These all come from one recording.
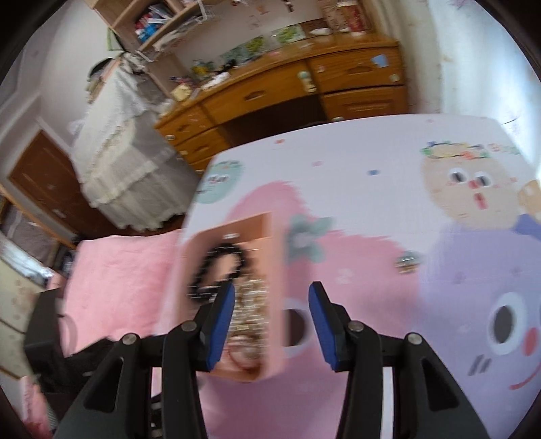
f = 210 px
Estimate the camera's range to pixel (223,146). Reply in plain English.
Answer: Somewhere near 978 millimetres.
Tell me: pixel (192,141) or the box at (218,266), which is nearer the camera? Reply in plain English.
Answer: the box at (218,266)
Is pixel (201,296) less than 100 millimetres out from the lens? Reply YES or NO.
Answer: NO
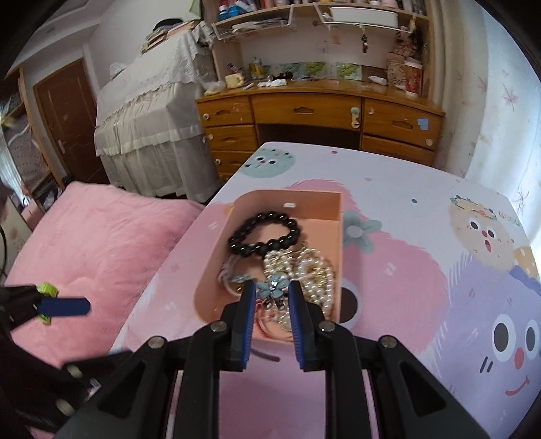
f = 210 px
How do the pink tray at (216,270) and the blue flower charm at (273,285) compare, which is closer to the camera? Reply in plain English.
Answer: The blue flower charm sits closer.
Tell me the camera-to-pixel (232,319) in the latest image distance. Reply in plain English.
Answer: Roughly 87 millimetres.
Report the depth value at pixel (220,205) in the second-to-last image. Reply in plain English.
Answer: I'd say 358 millimetres.
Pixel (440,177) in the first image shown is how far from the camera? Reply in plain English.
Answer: I'd say 201 millimetres.
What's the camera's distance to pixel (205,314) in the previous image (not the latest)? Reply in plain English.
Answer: 87 millimetres.
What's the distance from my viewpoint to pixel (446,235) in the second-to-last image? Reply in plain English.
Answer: Estimated at 170 millimetres.
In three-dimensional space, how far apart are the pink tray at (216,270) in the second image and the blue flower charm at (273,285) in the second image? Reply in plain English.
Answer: Looks like 100 millimetres.
